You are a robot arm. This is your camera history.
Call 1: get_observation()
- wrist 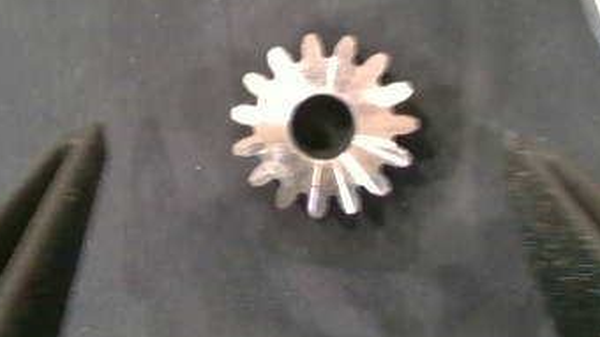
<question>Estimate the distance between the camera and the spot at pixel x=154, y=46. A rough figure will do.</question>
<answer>6 in</answer>
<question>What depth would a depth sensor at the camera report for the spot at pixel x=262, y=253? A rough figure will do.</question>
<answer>6 in</answer>
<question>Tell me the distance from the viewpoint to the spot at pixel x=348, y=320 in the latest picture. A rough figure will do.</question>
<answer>7 in</answer>
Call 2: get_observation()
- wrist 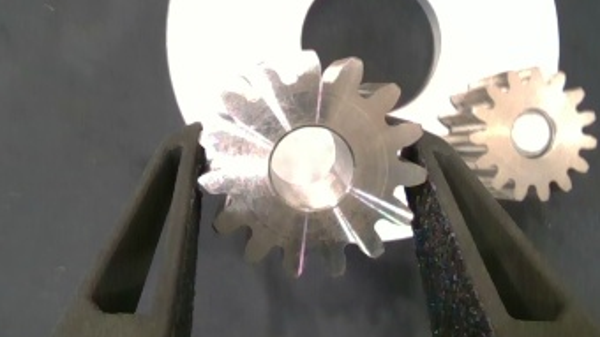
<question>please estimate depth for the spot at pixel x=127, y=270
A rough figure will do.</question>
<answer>3 in</answer>
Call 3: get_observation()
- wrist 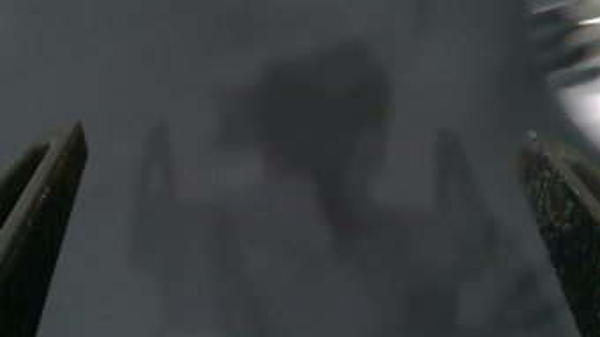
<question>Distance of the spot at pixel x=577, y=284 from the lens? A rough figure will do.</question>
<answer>4 in</answer>
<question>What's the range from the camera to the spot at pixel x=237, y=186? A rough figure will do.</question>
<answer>8 in</answer>
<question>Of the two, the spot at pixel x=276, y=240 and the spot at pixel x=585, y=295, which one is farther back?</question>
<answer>the spot at pixel x=276, y=240</answer>
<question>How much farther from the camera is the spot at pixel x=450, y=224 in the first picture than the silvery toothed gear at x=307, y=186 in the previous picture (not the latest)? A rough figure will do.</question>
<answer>2 in</answer>
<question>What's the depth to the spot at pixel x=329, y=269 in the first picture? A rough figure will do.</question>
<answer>6 in</answer>
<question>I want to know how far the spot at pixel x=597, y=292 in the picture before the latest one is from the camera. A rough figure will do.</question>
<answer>9 in</answer>
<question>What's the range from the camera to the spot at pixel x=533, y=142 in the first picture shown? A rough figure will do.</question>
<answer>6 in</answer>
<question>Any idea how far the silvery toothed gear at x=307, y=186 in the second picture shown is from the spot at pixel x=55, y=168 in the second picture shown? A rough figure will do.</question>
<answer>5 in</answer>
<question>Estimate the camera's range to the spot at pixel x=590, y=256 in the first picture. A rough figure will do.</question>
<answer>4 in</answer>
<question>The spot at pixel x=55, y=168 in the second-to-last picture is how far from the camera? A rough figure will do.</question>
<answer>7 in</answer>
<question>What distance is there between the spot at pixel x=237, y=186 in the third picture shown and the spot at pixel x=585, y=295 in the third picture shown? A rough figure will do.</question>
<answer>5 in</answer>
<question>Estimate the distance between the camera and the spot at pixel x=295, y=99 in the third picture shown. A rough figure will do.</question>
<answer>8 in</answer>
